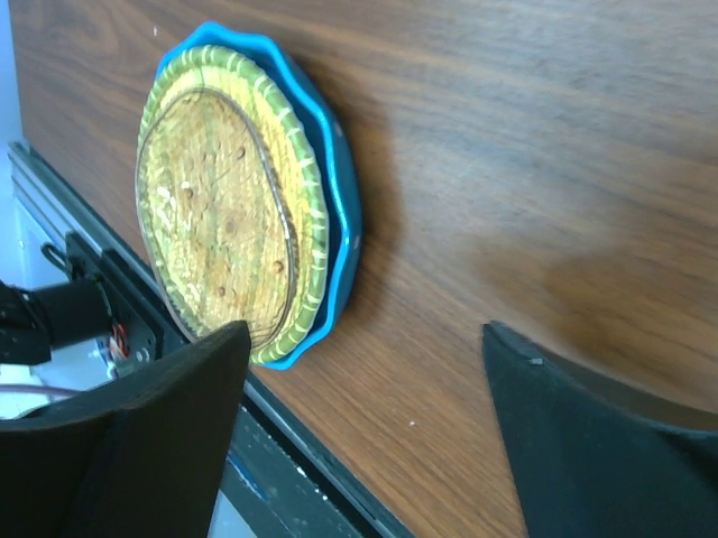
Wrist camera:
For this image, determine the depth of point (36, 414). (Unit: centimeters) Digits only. 7.3
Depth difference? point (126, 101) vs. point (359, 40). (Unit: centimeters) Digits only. 15.3
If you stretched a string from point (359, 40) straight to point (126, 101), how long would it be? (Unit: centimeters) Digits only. 24.8
